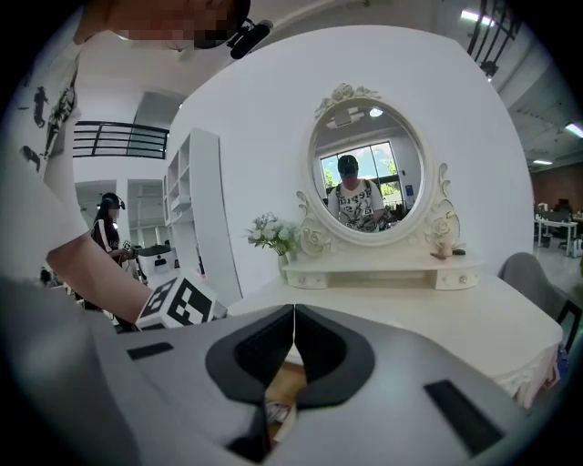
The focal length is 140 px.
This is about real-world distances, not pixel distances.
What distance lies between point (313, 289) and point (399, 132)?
0.709 meters

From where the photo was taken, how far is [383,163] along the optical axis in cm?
45.1

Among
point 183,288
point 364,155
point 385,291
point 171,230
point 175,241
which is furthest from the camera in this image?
point 171,230

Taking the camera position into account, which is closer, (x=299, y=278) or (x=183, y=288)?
(x=183, y=288)

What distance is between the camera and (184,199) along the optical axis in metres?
0.757

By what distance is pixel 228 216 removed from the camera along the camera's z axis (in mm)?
954

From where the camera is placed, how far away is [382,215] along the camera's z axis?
0.481m

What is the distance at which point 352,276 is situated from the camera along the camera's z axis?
0.522 m

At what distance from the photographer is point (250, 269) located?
905mm

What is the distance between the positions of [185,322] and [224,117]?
4.548 ft

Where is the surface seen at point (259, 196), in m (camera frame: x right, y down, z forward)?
(-0.194, -0.224, 0.753)

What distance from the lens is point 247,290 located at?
974 millimetres

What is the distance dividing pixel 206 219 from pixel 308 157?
76.2 centimetres

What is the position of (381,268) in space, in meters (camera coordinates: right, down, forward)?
(0.280, 0.107, 0.390)

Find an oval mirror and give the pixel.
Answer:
(366, 168)

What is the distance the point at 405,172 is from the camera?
16.13 inches

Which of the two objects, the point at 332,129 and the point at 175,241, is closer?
the point at 332,129

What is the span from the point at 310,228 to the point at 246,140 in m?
0.710
